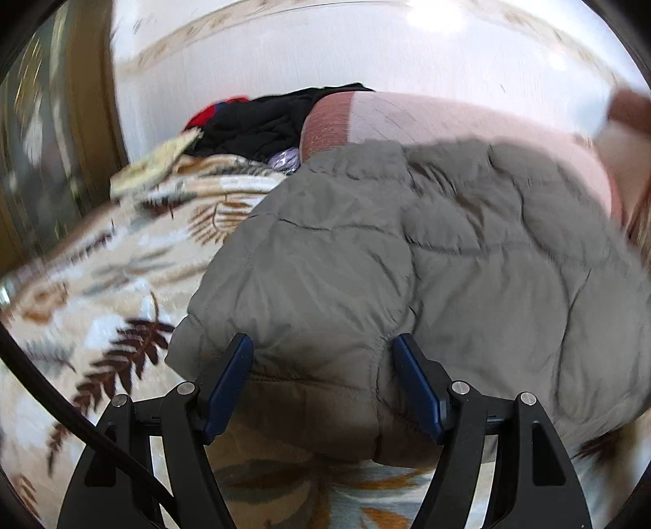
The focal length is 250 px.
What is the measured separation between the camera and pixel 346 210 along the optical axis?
6.94 inches

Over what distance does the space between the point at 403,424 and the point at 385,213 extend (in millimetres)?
135

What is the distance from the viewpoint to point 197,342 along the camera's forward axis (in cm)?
12.1

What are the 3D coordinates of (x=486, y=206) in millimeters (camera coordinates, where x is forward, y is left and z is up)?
(152, -119, 48)

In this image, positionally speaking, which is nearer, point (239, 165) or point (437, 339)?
point (437, 339)

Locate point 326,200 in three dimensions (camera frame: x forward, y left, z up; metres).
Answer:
(0.188, -0.002, 0.055)

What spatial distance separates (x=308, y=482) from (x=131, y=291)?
24.7cm

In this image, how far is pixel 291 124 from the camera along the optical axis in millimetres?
482

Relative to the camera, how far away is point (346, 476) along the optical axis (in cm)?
11.5

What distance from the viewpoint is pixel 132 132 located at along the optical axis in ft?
2.310

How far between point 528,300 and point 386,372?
91 millimetres

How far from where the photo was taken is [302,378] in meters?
0.106

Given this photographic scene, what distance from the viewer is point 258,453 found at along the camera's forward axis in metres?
0.127

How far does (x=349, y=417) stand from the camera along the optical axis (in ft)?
0.309

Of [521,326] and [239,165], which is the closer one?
[521,326]

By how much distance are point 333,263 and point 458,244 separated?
79 mm

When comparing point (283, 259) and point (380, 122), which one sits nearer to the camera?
point (283, 259)
